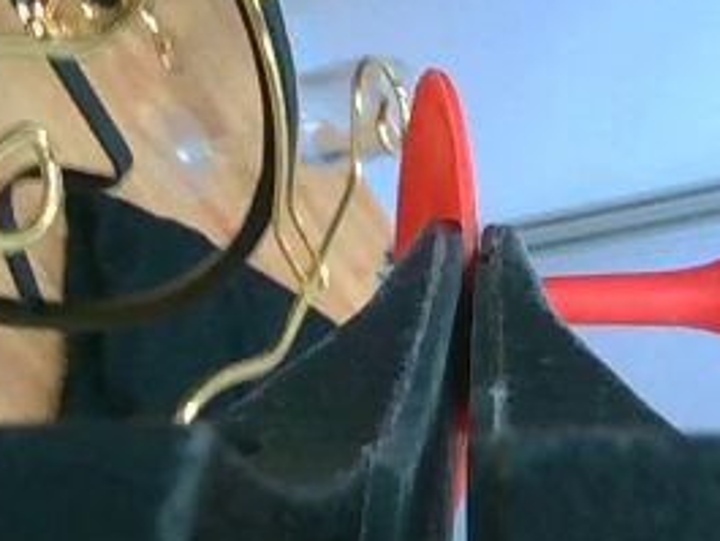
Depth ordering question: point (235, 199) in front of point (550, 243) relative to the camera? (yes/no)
yes
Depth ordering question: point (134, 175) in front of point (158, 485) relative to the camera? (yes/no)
no
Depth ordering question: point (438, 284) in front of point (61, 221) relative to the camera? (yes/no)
yes
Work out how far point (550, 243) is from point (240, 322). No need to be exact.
Roughly 365 mm in a straight line.
